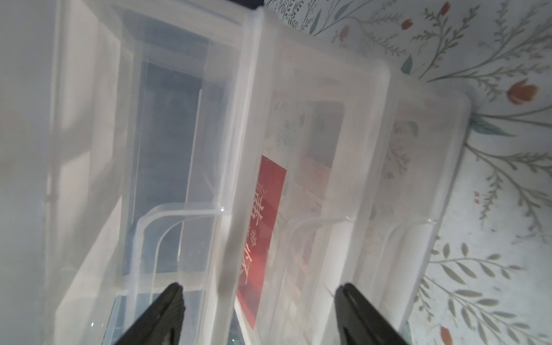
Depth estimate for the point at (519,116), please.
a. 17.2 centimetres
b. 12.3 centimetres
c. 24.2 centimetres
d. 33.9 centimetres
b
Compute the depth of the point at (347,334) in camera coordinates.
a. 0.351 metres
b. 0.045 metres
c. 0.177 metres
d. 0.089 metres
d
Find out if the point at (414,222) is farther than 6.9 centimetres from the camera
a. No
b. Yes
b
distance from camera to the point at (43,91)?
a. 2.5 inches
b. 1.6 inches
a
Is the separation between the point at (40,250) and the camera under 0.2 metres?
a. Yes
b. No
a
